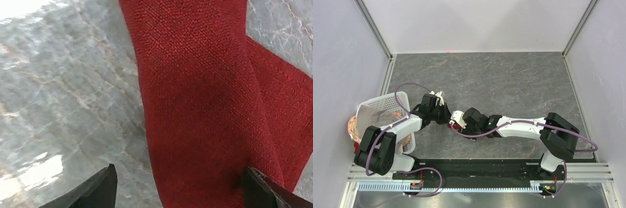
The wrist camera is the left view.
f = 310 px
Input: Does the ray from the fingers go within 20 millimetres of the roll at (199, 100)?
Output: No.
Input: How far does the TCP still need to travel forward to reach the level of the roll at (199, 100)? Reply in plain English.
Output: About 19 millimetres along the axis.
